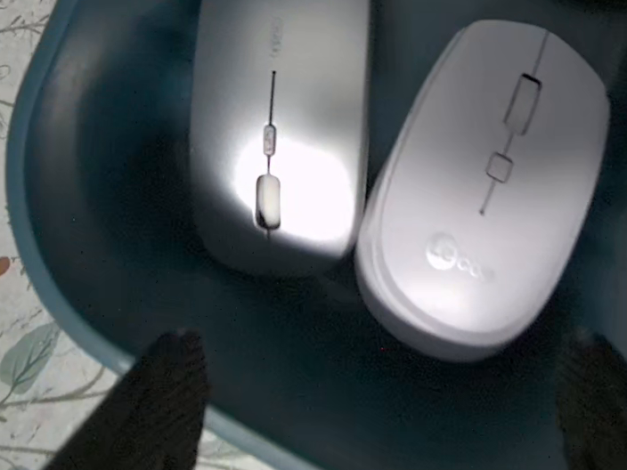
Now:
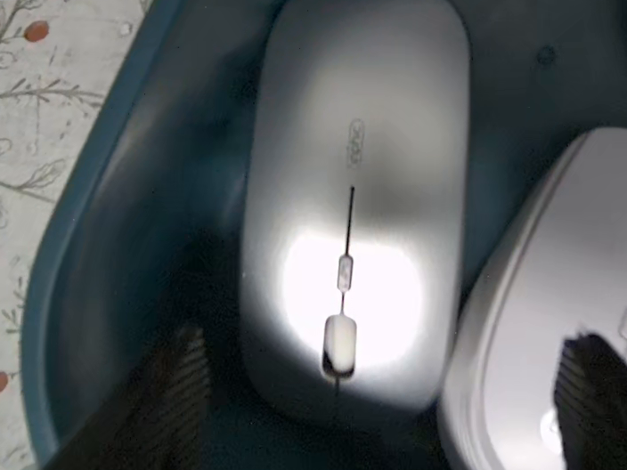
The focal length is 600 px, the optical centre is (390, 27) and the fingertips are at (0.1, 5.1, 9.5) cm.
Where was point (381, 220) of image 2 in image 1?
[301, 99]
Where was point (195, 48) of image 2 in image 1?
out of view
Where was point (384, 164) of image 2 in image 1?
[301, 55]
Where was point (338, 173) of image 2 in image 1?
[263, 62]
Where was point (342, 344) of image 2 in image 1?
[270, 201]
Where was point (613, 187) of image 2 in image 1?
[488, 65]
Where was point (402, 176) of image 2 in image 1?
[317, 65]
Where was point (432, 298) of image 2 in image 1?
[341, 160]
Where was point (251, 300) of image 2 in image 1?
[198, 174]
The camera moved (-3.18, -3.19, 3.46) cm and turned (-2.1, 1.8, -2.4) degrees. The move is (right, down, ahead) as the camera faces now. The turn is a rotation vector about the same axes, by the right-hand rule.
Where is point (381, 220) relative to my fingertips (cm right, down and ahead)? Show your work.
Match in image 1: (301, 99)
Lens distortion: small
With the camera's turn undone = (301, 99) rotated by (2.1, -1.8, 2.4) degrees = (280, 73)
Parallax in y = 73 - 220 = -147 px
Pixels from centre = 73 - 27 = 46 px
Depth = (focal length × move down - pixels from centre × move ahead) / parallax = (600 × (-3.19) - 46 × 3.46) / (-147) = (-1914 - 159.16) / (-147) = -2073.16 / (-147) = 14.1 cm
Right of the camera ≈ -0.2 cm
Down from the camera ≈ 4.2 cm
From the fingertips = (right, down, depth) - fingertips = (-0.2, 4.2, 14.1) - (0.1, 5.1, 9.5) = (-0.3, -0.9, 4.6) cm
Would closing now pinch that exact spot? no
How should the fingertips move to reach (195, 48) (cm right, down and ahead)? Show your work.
Match in image 1: out of view, so can't triangulate
Depth by eye ≈ 12.5 cm
Right of the camera = (x - centre x) × depth / focal length = (195 - 390) × 12.5 / 600 = -4.1 cm
Down from the camera = (y - centre y) × depth / focal length = (48 - 27) × 12.5 / 600 = 0.4 cm
From the fingertips = (right, down, depth) - fingertips = (-4.1, 0.4, 12.5) - (0.1, 5.1, 9.5) = (-4.2, -4.7, 3.0) cm
Would closing now pinch that exact spot? no
